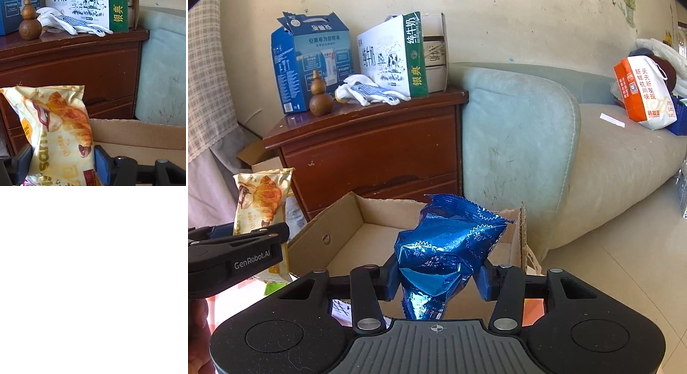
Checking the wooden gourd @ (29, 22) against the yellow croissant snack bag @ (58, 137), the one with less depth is the yellow croissant snack bag.
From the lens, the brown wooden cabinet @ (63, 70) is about 0.471 m away.
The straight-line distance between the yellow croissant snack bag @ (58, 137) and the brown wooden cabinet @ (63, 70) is 0.356 m.
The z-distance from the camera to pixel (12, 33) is 0.527 m.
